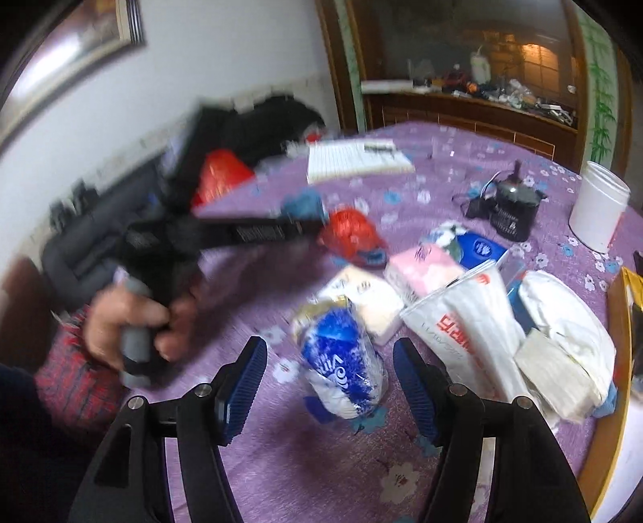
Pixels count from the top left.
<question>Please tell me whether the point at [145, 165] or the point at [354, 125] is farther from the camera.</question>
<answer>The point at [354, 125].</answer>
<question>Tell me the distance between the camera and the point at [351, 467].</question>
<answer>Roughly 11.6 cm.</answer>
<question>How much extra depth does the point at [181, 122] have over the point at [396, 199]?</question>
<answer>Roughly 71.4 cm.</answer>
